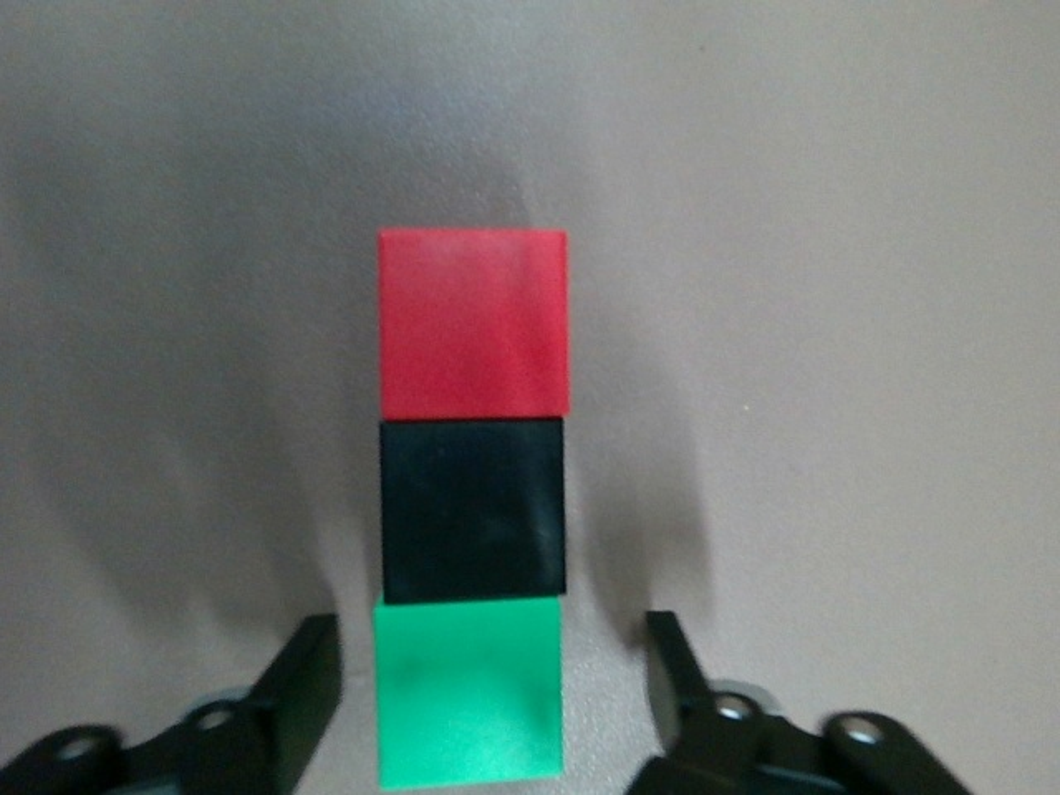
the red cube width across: 34 millimetres
